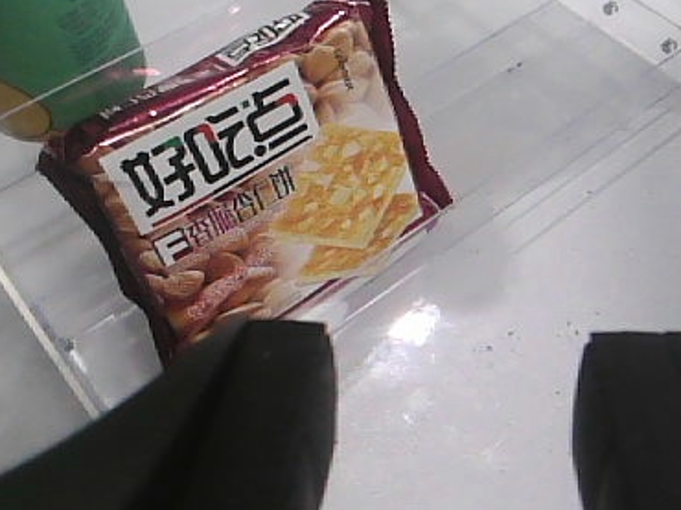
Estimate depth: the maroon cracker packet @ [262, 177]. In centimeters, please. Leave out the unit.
35.5

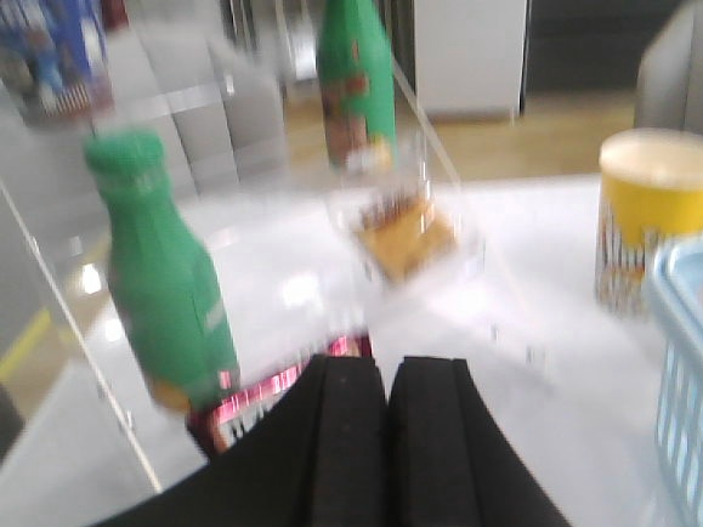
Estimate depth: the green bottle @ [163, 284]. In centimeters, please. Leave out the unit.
36.9

